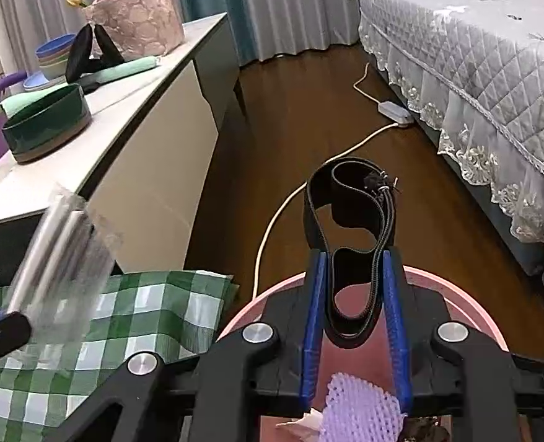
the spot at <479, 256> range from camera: 25.4 in.
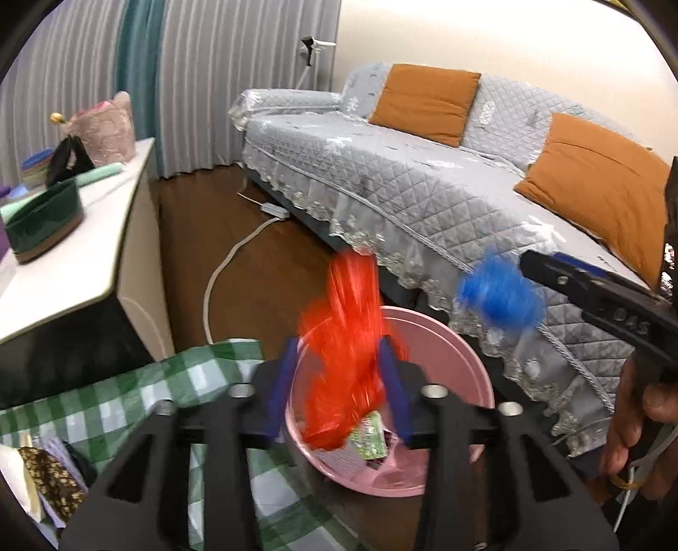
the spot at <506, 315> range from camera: 6.4 in.
